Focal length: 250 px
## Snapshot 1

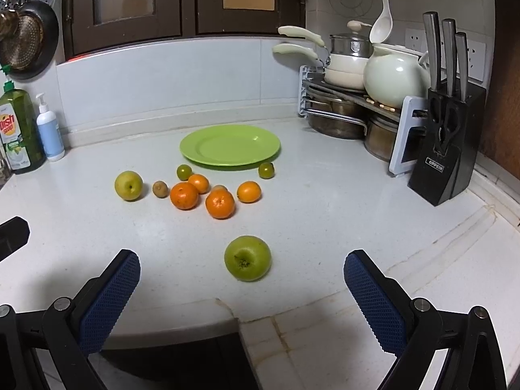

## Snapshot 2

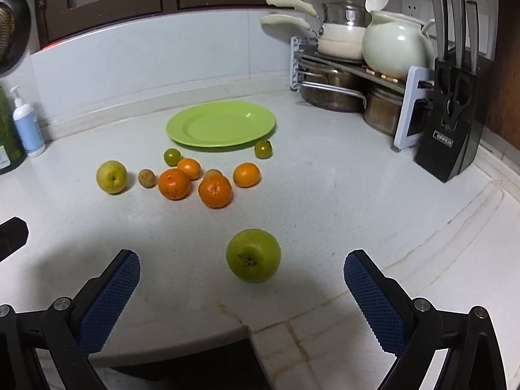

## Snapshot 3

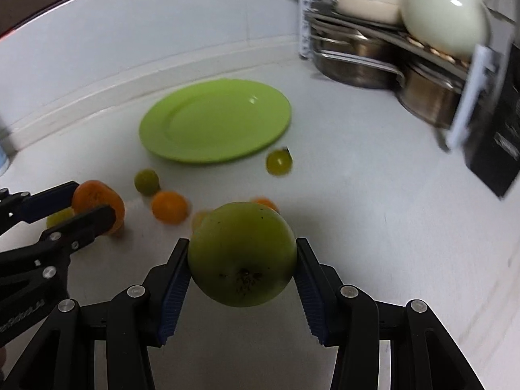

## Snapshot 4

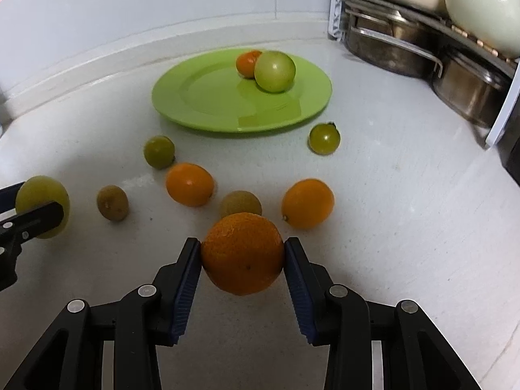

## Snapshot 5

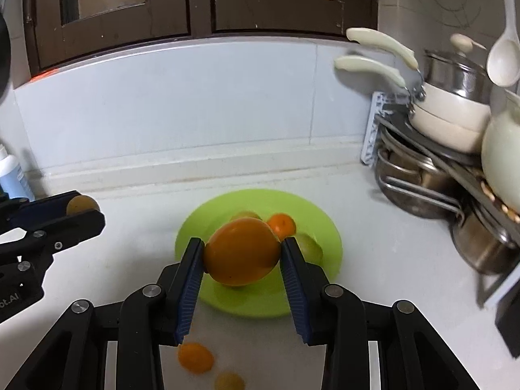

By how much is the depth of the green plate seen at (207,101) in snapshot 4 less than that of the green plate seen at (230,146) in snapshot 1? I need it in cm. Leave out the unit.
28.4
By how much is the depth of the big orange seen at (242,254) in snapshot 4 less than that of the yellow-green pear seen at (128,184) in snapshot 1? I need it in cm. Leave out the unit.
26.9
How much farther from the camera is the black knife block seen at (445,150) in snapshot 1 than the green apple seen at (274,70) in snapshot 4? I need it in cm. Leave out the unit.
6.4
